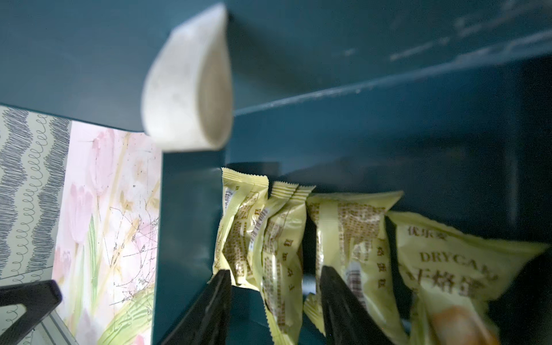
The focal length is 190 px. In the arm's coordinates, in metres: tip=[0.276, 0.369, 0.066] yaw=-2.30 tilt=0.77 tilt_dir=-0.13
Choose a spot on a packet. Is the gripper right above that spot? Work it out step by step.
Packet: at (348, 217)
Going straight down, the gripper lands at: (282, 274)
Error right in the image ≈ 0.033 m
Error up in the image ≈ 0.028 m
Image right, in the arm's axes = (cos(yaw), sin(yaw)) = (cos(-2.30), sin(-2.30)) = (-0.666, -0.746)
Image up, in the arm's axes = (-sin(yaw), cos(yaw)) = (0.746, -0.666)
Move = error right * image right + error up * image up = 0.033 * (-0.666, -0.746) + 0.028 * (0.746, -0.666) = (-0.001, -0.043) m
Goal = tip + move = (0.276, 0.369) + (-0.001, -0.043) = (0.275, 0.326) m
Length of the move = sqrt((-0.001)^2 + (-0.043)^2) = 0.043 m
Lined up (within 0.02 m)? 0.043 >= 0.02, so no
